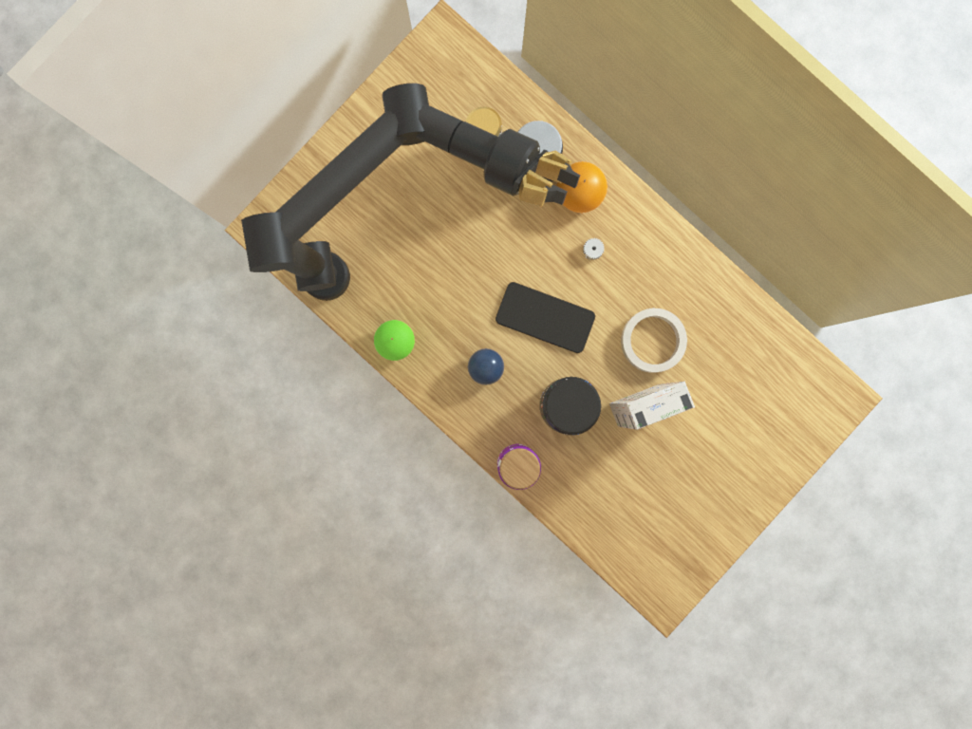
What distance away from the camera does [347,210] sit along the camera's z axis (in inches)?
59.02

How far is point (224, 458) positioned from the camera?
223.1 cm

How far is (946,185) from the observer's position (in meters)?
1.363

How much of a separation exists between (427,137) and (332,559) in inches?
51.52

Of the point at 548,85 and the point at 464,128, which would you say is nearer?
the point at 464,128

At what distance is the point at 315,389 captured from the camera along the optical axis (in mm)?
2238

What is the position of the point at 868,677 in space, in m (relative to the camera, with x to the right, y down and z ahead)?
(0.893, 0.731, 2.211)

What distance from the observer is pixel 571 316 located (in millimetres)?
1484

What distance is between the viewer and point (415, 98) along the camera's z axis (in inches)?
46.36

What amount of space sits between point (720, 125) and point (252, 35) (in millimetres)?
863

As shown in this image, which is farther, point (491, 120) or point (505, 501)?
point (505, 501)

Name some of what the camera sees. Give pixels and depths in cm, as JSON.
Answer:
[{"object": "box", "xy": [651, 405], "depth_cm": 129.9}]

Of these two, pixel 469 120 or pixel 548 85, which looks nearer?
pixel 469 120

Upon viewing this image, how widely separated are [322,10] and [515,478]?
0.779 meters

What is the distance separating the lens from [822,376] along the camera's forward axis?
1.489 meters

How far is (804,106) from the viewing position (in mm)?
1463

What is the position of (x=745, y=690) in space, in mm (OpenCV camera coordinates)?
(606, 761, 2210)

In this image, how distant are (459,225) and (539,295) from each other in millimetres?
169
